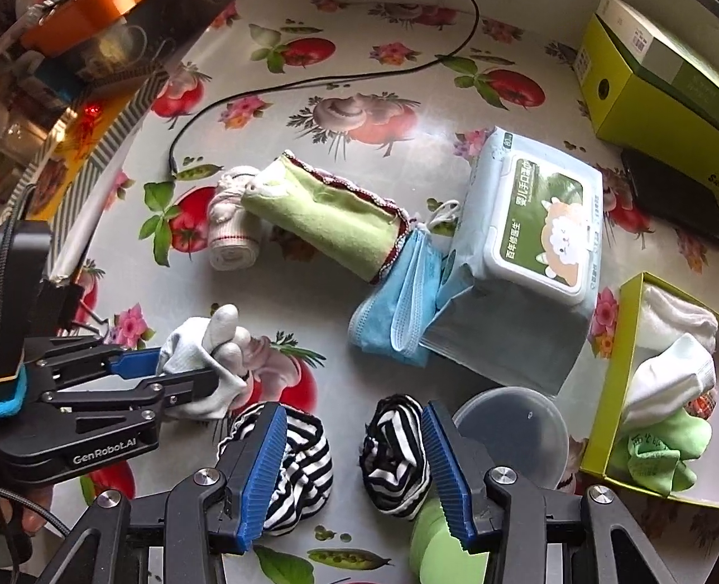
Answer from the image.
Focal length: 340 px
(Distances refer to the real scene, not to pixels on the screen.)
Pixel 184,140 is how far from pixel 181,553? ~38.2 centimeters.
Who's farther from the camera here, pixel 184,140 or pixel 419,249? Pixel 184,140.
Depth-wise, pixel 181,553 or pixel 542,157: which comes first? Pixel 181,553.
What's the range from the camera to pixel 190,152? ~30.9 centimeters.
